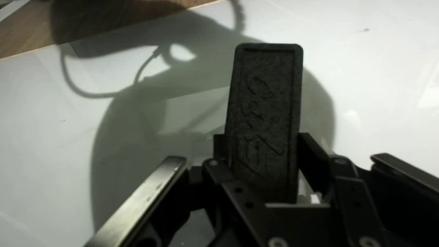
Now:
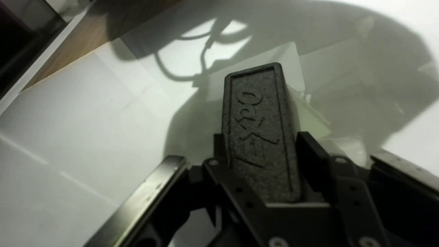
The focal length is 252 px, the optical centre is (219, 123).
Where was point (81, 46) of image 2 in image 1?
[20, 39]
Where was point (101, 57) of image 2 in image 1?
[46, 59]
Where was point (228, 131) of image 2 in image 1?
moved
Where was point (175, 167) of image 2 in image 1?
on the gripper
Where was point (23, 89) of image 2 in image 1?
out of view
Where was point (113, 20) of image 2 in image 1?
[67, 19]
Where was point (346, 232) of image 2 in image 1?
on the gripper
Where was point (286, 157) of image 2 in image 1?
moved
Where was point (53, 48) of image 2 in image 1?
out of view
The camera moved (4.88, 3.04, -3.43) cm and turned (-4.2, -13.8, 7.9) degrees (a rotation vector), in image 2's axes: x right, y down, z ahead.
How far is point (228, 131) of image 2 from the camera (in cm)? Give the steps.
Same point in image 1: it moved, so can't triangulate
Estimated depth ≈ 19.1 cm
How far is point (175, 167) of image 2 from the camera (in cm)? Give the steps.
Same point in image 1: it moves with the camera, so can't triangulate
Estimated depth ≈ 11.7 cm
